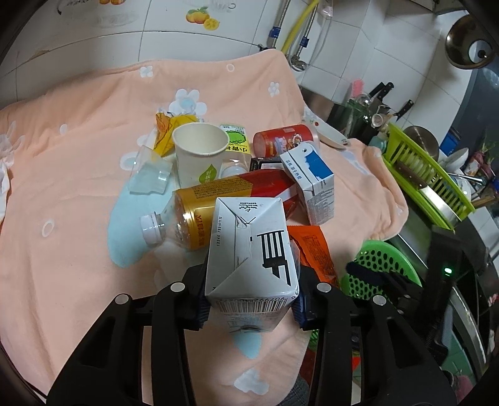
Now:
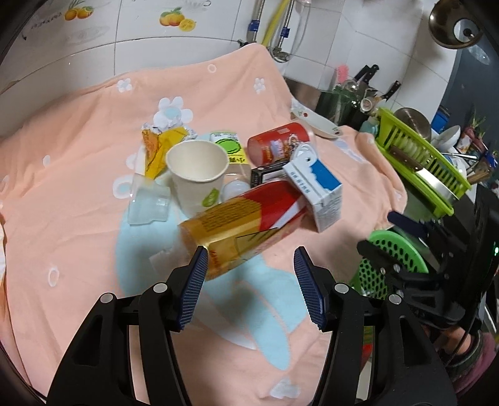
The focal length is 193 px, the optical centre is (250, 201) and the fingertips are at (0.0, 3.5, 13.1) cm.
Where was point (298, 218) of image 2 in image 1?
[289, 205]
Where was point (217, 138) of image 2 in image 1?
[225, 129]
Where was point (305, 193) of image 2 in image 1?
[297, 179]
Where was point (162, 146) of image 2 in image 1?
[172, 127]
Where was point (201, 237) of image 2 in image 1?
[190, 203]
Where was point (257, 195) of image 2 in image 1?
[251, 177]
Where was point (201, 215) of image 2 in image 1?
[195, 185]
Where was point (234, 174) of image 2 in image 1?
[236, 161]
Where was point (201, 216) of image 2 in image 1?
[195, 186]
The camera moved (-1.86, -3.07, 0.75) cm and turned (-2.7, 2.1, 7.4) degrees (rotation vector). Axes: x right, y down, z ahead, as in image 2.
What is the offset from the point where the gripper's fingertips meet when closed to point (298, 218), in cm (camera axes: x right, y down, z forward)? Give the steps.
In image 1: (289, 205)
Lens distortion: small
Corrected for the turn = (289, 205) rotated by (2.7, -2.1, -7.4) degrees = (281, 191)
Parallax in y = 191 - 218 = -27 px
Pixels from centre = 191 - 201 = -10 px
Depth = (focal length * move down - pixels from centre * move ahead) / parallax = (193 * (-3.07) - (-10) * 0.75) / (-27) = (-592.51 - (-7.5)) / (-27) = -585.01 / (-27) = 21.7 cm
Right of the camera = (x - centre x) * depth / focal length = (298 - 250) * 21.7 / 193 = 5.4 cm
Down from the camera = (y - centre y) * depth / focal length = (218 - 201) * 21.7 / 193 = 1.9 cm
From the fingertips = (right, down, depth) - fingertips = (5.4, 1.9, 21.7) - (0.0, 3.5, 13.1) = (5.4, -1.6, 8.6) cm
If I closed now, would that point be between the fingertips? no
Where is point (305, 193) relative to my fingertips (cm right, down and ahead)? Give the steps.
In image 1: (297, 179)
Lens distortion: small
Corrected for the turn = (297, 179) rotated by (2.7, -2.1, -7.4) degrees = (286, 165)
Parallax in y = 165 - 193 = -28 px
Pixels from centre = 165 - 201 = -36 px
Depth = (focal length * move down - pixels from centre * move ahead) / parallax = (193 * (-3.07) - (-36) * 0.75) / (-28) = (-592.51 - (-27)) / (-28) = -565.51 / (-28) = 20.2 cm
Right of the camera = (x - centre x) * depth / focal length = (305 - 250) * 20.2 / 193 = 5.8 cm
Down from the camera = (y - centre y) * depth / focal length = (193 - 201) * 20.2 / 193 = -0.8 cm
From the fingertips = (right, down, depth) - fingertips = (5.8, -0.8, 20.2) - (0.0, 3.5, 13.1) = (5.8, -4.3, 7.1) cm
If I closed now, would that point be between the fingertips? no
